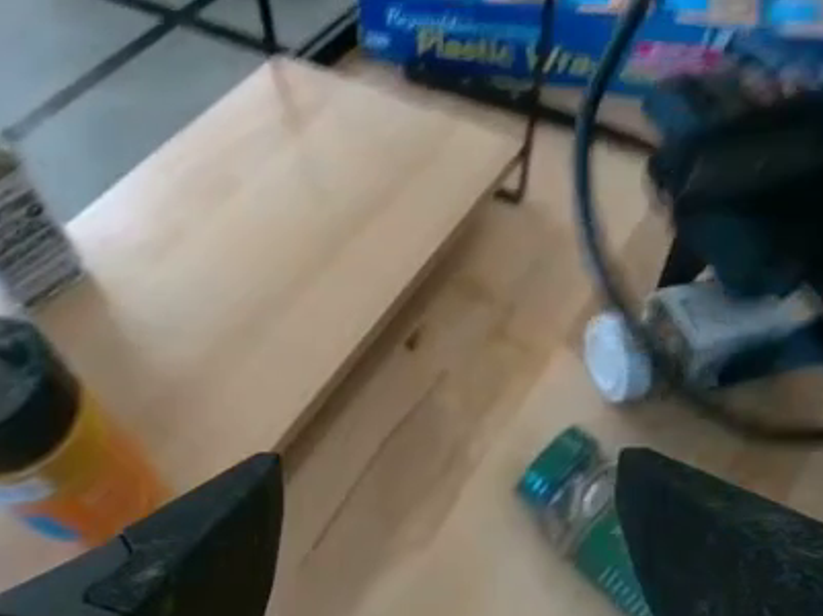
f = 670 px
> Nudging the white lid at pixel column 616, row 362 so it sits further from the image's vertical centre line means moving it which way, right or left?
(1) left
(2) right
(2)
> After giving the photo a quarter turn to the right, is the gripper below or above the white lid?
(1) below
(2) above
(2)
